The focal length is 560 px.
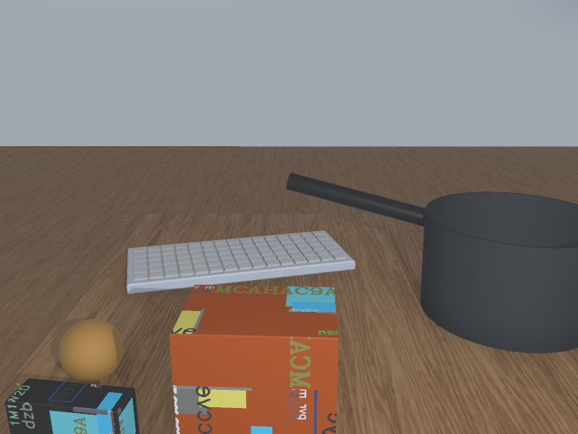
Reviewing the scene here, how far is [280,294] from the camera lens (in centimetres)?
34.6

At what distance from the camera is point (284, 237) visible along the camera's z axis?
83.7 centimetres

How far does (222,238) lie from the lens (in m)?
0.884

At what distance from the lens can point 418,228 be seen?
3.038ft

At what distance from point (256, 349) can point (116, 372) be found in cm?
28.4

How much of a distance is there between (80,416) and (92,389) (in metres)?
0.020

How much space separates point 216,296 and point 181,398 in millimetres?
63

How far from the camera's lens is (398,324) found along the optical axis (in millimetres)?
620

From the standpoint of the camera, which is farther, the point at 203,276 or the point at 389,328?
the point at 203,276

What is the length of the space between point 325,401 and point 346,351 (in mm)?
263

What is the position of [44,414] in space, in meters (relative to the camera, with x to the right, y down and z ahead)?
(-0.151, 0.122, 0.343)

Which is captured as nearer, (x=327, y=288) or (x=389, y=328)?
(x=327, y=288)

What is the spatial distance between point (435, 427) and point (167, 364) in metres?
0.256

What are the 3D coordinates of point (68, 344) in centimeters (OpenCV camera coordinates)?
(-19.5, 11.3, 49.4)

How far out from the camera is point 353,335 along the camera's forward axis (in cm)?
59.8

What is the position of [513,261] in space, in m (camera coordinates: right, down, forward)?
(0.217, 0.043, 0.538)

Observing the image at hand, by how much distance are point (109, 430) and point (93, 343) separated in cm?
16.8

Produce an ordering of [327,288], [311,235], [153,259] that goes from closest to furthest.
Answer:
1. [327,288]
2. [153,259]
3. [311,235]

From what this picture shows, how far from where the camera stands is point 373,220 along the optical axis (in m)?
0.966

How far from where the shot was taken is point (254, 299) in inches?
13.38

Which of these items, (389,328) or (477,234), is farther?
(477,234)

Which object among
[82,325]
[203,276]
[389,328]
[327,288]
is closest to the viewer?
[327,288]

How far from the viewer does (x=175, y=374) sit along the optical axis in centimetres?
30.9
